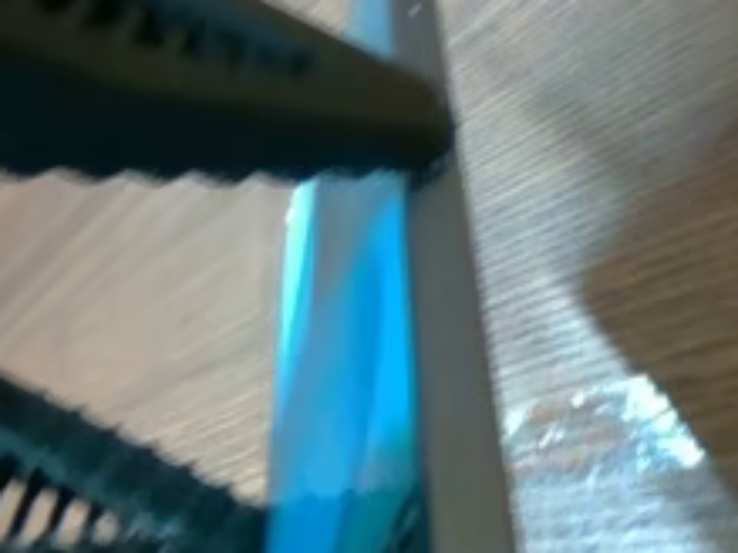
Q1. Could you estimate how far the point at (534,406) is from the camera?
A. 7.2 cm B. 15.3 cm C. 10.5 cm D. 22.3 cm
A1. D

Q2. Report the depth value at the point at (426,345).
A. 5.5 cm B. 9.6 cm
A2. B

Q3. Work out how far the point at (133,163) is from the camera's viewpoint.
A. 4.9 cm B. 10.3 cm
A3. B

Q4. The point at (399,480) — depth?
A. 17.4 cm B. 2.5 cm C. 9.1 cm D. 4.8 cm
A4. C

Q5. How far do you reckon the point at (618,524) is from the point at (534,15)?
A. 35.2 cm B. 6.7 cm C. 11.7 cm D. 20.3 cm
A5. C

